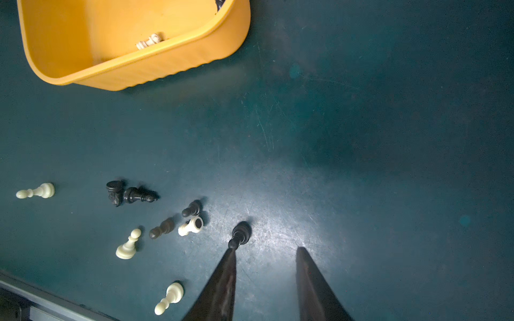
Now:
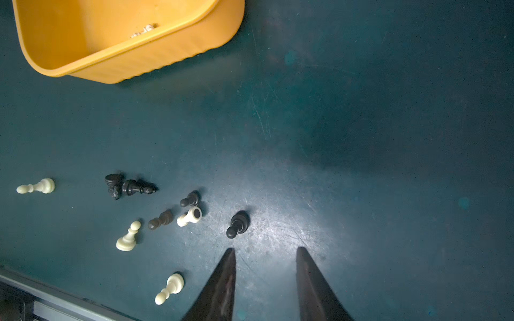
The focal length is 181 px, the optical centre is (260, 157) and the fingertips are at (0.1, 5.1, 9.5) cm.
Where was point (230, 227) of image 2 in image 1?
[232, 239]
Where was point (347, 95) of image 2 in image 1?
[351, 109]
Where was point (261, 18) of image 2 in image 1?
[266, 31]
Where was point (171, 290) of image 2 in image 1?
[171, 300]
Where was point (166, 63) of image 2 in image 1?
[171, 72]
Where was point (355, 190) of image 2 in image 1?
[358, 204]
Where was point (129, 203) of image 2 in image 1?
[130, 210]
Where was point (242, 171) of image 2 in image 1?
[245, 181]
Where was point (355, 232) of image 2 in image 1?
[356, 246]
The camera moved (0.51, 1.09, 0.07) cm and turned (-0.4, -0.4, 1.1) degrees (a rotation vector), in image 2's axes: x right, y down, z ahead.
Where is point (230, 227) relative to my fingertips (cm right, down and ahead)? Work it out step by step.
Match in image 1: (232, 239)
Lens distortion: small, but non-square pixels can throw off triangulation
Estimated depth ≈ 19.1 cm
Right of the camera ≈ -3.1 cm
Down from the camera ≈ 6.9 cm
Offset = (right, down, depth) − fingertips = (-3.1, 6.9, 19.1) − (0.1, 5.1, 9.5) = (-3.2, 1.8, 9.6) cm
Between the fingers? no
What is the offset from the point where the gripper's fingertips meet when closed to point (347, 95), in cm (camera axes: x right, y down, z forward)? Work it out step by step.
Match in image 1: (351, 109)
Lens distortion: small, but non-square pixels can throw off triangulation
Estimated depth ≈ 18.8 cm
Right of the camera ≈ 9.1 cm
Down from the camera ≈ -6.0 cm
Offset = (right, down, depth) − fingertips = (9.1, -6.0, 18.8) − (0.1, 5.1, 9.5) = (9.0, -11.1, 9.3) cm
Between the fingers? no
